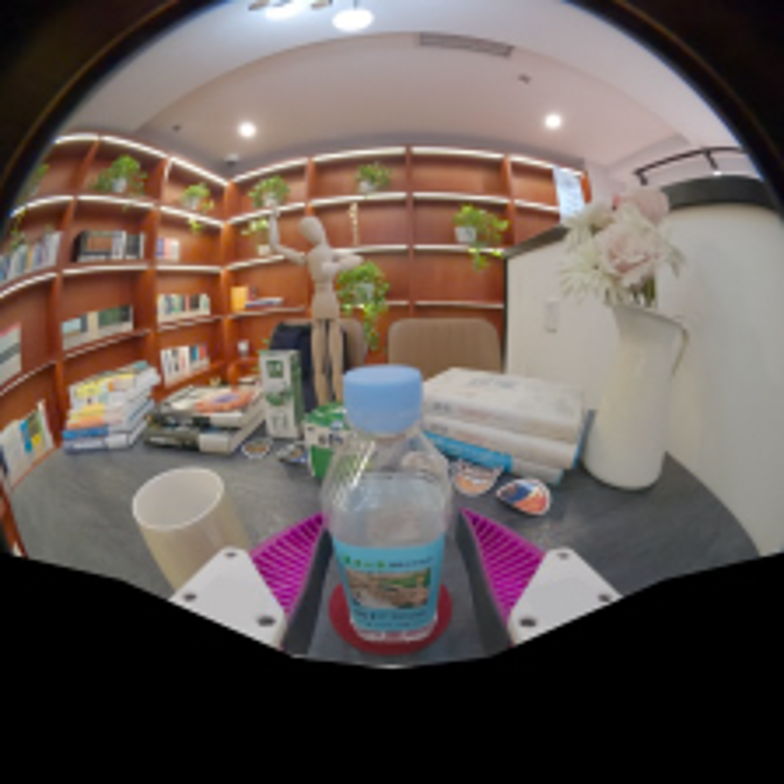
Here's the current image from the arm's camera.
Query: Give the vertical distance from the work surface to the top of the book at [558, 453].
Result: Its top is 0.049 m up.
